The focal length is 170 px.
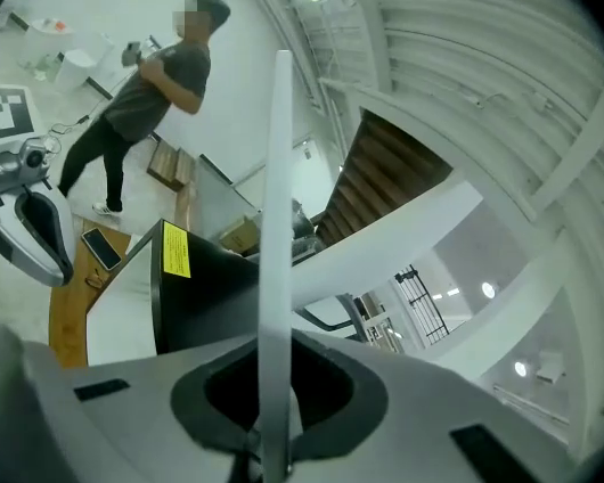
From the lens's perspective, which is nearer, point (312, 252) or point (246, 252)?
point (312, 252)

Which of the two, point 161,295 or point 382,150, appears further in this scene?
point 382,150

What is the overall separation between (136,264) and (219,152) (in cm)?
337.3

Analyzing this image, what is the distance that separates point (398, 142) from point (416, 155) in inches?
11.05

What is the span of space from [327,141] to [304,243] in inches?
126.29

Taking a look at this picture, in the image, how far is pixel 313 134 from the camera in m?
3.269

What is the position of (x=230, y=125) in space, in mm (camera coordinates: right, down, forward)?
(-1194, -2048, 2545)

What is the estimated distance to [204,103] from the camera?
6.768 feet

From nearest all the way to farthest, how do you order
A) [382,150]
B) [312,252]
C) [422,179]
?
[312,252]
[422,179]
[382,150]

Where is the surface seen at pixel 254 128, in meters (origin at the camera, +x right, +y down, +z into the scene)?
(-0.815, -2.081, 2.753)

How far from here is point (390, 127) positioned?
1.759 metres

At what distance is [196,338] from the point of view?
0.159 meters

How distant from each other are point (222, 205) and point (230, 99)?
1801mm

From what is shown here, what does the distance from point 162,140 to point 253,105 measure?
164.9 cm

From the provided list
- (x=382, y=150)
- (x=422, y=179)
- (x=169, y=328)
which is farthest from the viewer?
(x=382, y=150)

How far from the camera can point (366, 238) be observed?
1.213 meters

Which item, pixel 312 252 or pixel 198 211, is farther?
pixel 198 211

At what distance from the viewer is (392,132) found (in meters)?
1.741

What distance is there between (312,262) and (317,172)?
3338 millimetres

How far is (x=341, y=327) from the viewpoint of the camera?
3.954 feet

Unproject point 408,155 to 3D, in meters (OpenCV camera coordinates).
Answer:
(1.189, -0.947, 1.674)

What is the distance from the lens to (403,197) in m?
1.894

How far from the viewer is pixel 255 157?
3.224 metres
